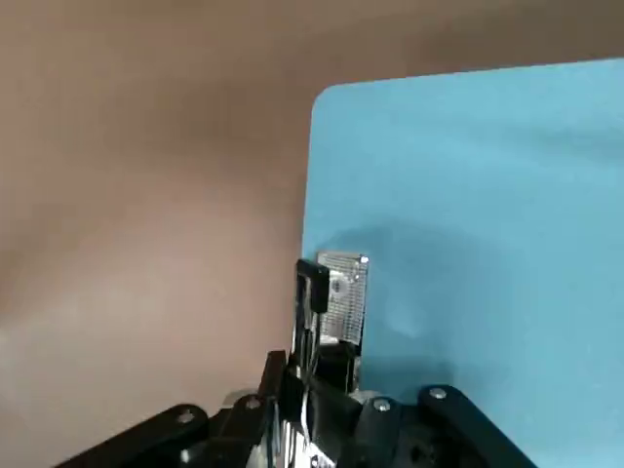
<question>please estimate depth for the point at (502, 439)
No need to be exact. Say it as you would aloud.</question>
<answer>nine centimetres</answer>
<question>Which one's nearer, the point at (40, 105) or the point at (403, 290)?</question>
<answer>the point at (403, 290)</answer>
<question>What's the distance from my viewpoint to the point at (170, 396)? No need to be exact. Say it as you would aloud.</question>
<answer>twenty-seven centimetres</answer>
